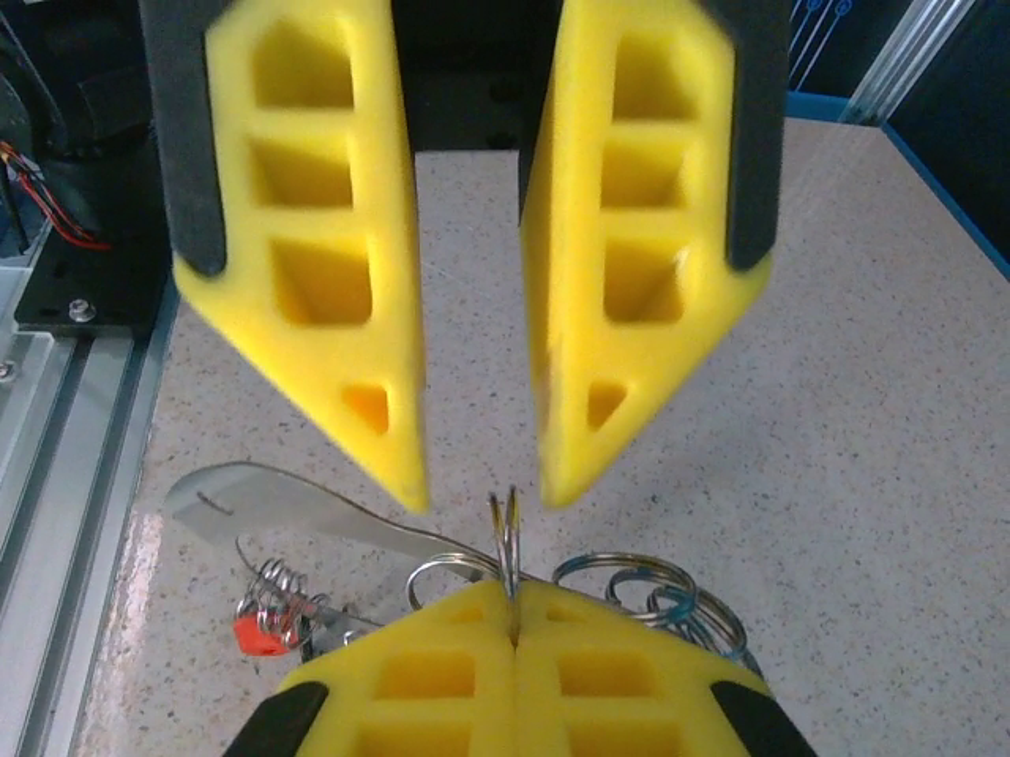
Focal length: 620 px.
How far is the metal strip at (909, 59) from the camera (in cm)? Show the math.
Actual size ~ 5.5 cm
Edge pixels: (886, 43), (924, 71)
Size in the image = sqrt((924 - 886)**2 + (71 - 43)**2) = 47 px
Distance = focal length * actual size / size in the image = 620 * 5.5 / 47 = 72.6 cm
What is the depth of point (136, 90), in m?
0.319
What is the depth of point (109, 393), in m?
0.338
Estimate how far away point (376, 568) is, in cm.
30.9
